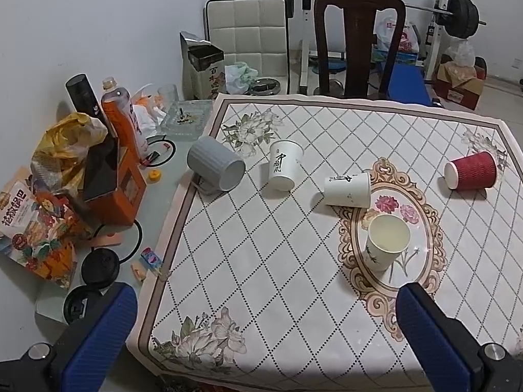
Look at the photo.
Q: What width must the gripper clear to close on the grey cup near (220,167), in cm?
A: about 8.7 centimeters
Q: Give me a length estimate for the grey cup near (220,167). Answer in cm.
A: about 12.7 centimeters
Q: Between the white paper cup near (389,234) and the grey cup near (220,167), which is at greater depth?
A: the grey cup
